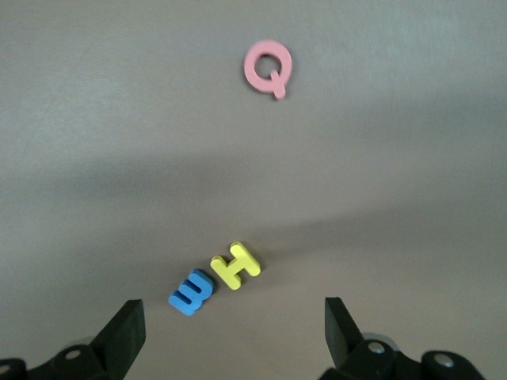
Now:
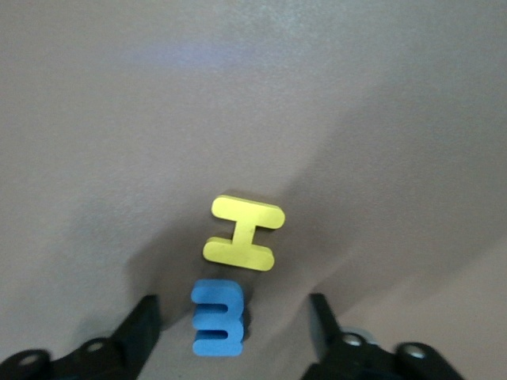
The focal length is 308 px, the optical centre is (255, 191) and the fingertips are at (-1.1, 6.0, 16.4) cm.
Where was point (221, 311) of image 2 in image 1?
[196, 291]
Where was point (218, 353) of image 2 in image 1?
[179, 308]
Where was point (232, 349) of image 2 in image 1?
[187, 311]
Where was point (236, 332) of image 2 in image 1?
[196, 305]
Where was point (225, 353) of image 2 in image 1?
[182, 310]
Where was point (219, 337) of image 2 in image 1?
[186, 302]
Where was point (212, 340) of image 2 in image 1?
[182, 301]
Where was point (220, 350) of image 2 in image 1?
[181, 307]
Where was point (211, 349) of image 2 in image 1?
[177, 304]
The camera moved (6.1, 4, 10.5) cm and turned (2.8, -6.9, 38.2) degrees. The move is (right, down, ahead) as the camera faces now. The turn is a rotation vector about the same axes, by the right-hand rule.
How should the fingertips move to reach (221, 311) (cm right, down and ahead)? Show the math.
Same point in image 1: (196, 291)
Lens distortion: small
Corrected for the turn = (196, 291) rotated by (-2.8, 6.9, -38.2) degrees = (310, 310)
Disparity in x = 310 - 221 = 89 px
Pixels from centre = 310 - 255 = 55 px
Depth = (focal length * move right - pixels from centre * move ahead) / disparity = (308 * 6.1 - 55 * 10.5) / 89 = (1878.8 - 577.5) / 89 = 1301.3 / 89 = 14.6 cm
Right of the camera = (x - centre x) * depth / focal length = (221 - 255) * 14.6 / 308 = -1.6 cm
Down from the camera = (y - centre y) * depth / focal length = (311 - 191) * 14.6 / 308 = 5.7 cm
Offset = (right, down, depth) - fingertips = (-1.6, 5.7, 14.6) - (-1.1, 6.0, 16.4) = (-0.5, -0.3, -1.8) cm
Is that point where the fingertips would close? yes
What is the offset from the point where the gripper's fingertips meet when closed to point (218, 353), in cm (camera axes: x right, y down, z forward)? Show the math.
Same point in image 1: (179, 308)
Lens distortion: small
Corrected for the turn = (179, 308) rotated by (-2.8, 6.9, -38.2) degrees = (308, 334)
Disparity in x = 308 - 218 = 90 px
Pixels from centre = 308 - 255 = 53 px
Depth = (focal length * move right - pixels from centre * move ahead) / disparity = (308 * 6.1 - 53 * 10.5) / 90 = (1878.8 - 556.5) / 90 = 1322.3 / 90 = 14.7 cm
Right of the camera = (x - centre x) * depth / focal length = (218 - 255) * 14.7 / 308 = -1.8 cm
Down from the camera = (y - centre y) * depth / focal length = (353 - 191) * 14.7 / 308 = 7.7 cm
Offset = (right, down, depth) - fingertips = (-1.8, 7.7, 14.7) - (-1.1, 6.0, 16.4) = (-0.7, 1.7, -1.7) cm
Is that point where the fingertips would close? maybe
